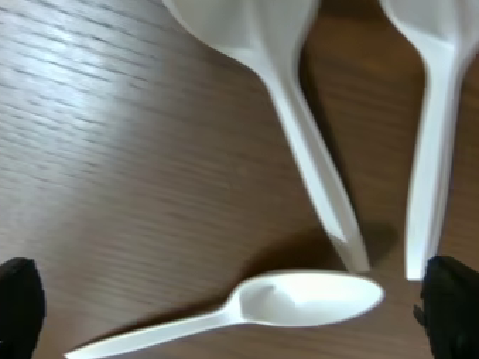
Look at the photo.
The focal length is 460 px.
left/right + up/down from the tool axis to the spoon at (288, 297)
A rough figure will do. right: 26 millimetres / down: 66 millimetres
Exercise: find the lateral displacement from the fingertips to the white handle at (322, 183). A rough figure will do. right: 33 millimetres
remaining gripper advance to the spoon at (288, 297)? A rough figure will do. around 65 millimetres
